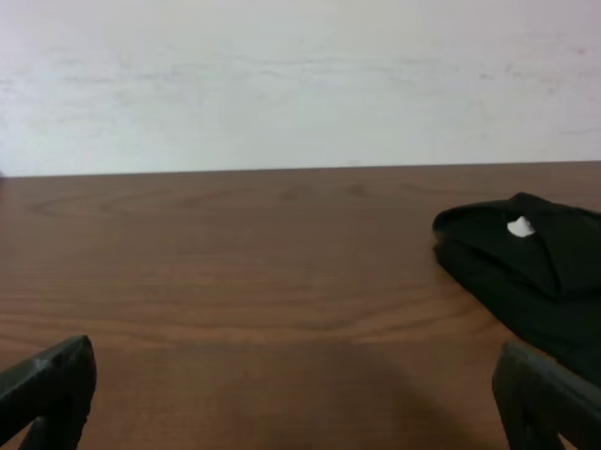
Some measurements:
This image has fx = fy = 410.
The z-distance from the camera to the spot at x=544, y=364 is 8.1 centimetres.
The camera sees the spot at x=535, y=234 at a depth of 34.0 centimetres.
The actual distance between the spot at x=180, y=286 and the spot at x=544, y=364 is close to 34.1 centimetres.
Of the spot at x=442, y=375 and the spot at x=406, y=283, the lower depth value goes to the spot at x=442, y=375.
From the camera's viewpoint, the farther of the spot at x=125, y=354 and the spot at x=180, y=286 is the spot at x=180, y=286.
